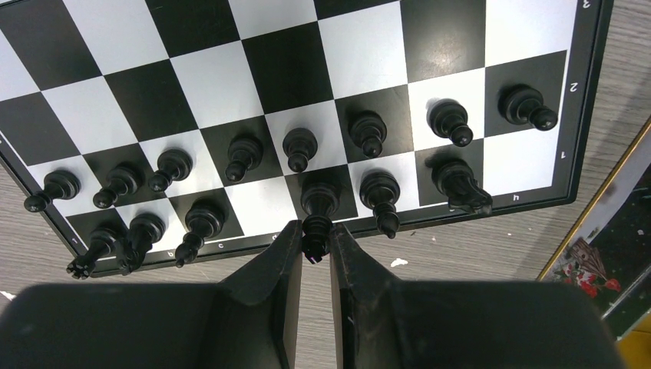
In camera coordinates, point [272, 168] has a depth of 161 millimeters.
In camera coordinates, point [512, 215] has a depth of 191 millimeters.
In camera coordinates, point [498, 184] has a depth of 162 millimeters.
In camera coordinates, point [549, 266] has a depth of 207 millimeters.
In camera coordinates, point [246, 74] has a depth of 139 millimeters.
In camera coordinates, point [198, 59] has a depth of 136 millimeters.
